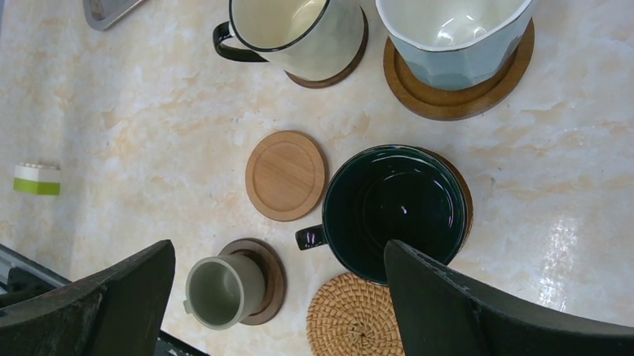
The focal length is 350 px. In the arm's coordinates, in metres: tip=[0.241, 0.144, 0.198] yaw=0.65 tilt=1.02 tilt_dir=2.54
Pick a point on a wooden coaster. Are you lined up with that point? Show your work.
Wooden coaster: pixel (284, 169)
Where the gripper would land if lowered vertically: (365, 236)
Gap right in the image: about -0.088 m
Gap up in the image: about 0.066 m
Image right, in the arm's axes = (cos(yaw), sin(yaw)) = (cos(0.65), sin(0.65)) = (0.796, 0.605)
Image up, in the arm's axes = (-sin(yaw), cos(yaw)) = (-0.605, 0.796)
Move = gap right * image right + gap up * image up = -0.088 * (0.796, 0.605) + 0.066 * (-0.605, 0.796) = (-0.110, -0.001) m
Target = tip + move = (0.241, 0.144) + (-0.110, -0.001) = (0.131, 0.143) m
Length of the move = sqrt((-0.110)^2 + (-0.001)^2) = 0.110 m
Lined up (within 0.02 m)? 0.110 >= 0.02, so no
